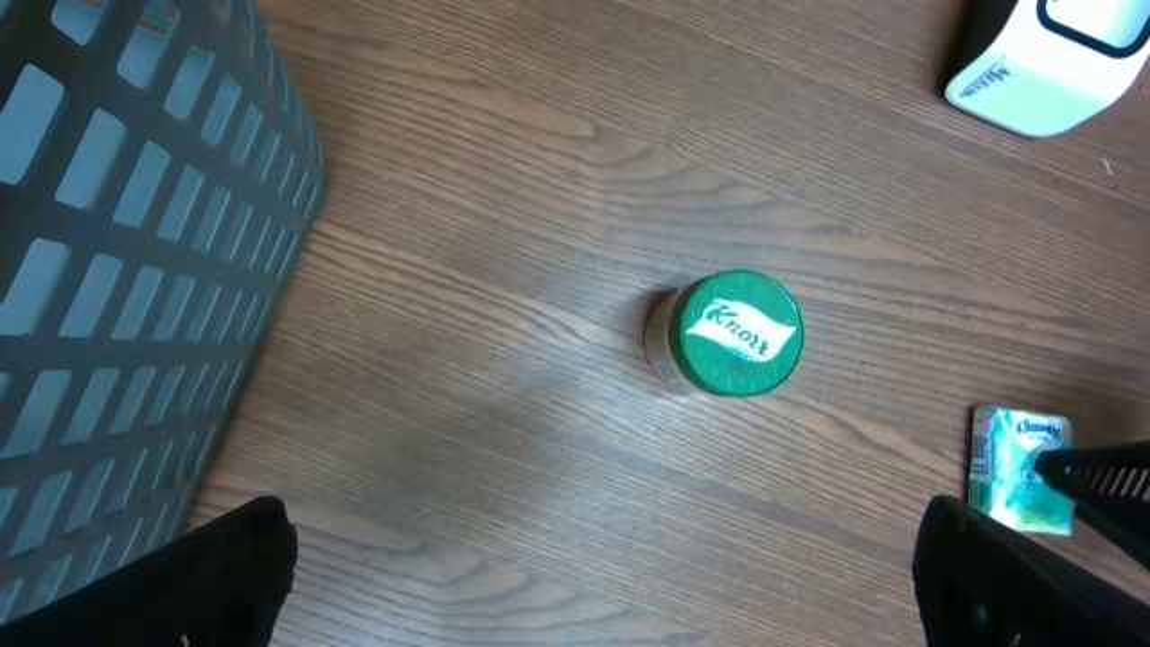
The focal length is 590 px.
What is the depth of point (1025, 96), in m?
0.377
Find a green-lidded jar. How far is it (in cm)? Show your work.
Location: (725, 335)
Endpoints: (725, 272), (725, 396)
Size in pixels = 396 - 272 = 124 px
Actual size ≈ 6.3 cm
Distance = focal length × actual size / size in pixels = 590 × 6.3 / 124 = 30.0 cm
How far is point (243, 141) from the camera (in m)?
0.224
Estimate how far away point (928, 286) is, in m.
0.398
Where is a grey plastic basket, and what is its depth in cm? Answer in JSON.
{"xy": [162, 155], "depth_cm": 17.9}
